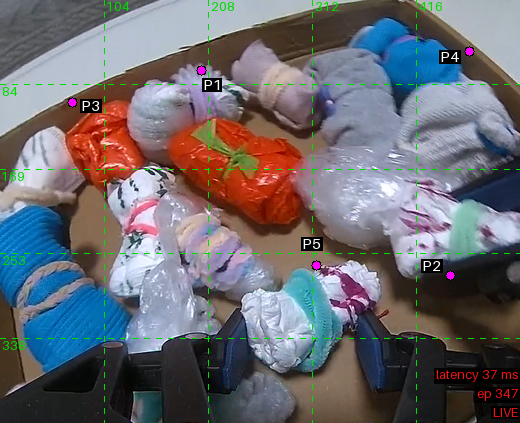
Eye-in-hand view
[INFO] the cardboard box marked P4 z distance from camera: 17.7 cm
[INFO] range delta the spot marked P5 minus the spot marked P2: 4.3 cm
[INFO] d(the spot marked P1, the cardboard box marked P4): 14.8 cm
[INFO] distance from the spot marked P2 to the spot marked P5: 6.0 cm
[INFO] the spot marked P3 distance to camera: 18.7 cm
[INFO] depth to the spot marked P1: 19.7 cm
